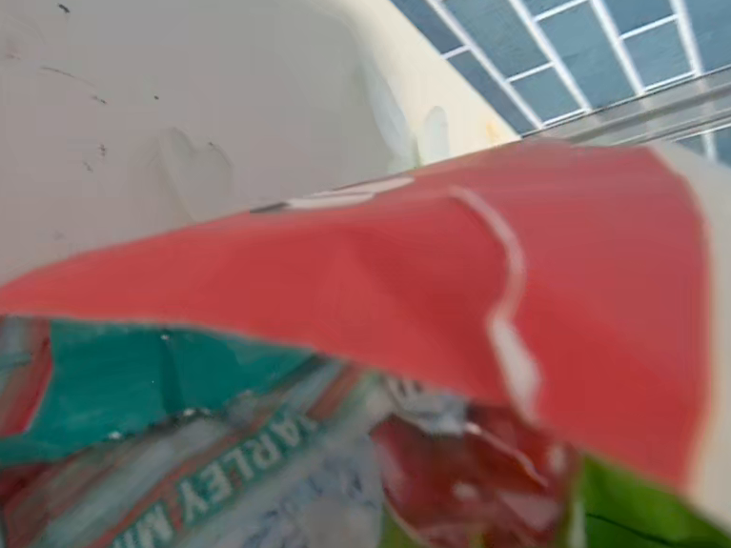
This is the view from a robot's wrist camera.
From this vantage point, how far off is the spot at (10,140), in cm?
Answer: 15.5
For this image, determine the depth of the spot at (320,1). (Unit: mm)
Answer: 302
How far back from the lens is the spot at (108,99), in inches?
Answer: 7.3
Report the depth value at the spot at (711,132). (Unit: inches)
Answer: 22.6
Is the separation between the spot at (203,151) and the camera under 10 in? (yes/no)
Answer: Yes.
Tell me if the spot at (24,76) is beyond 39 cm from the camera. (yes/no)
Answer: No.
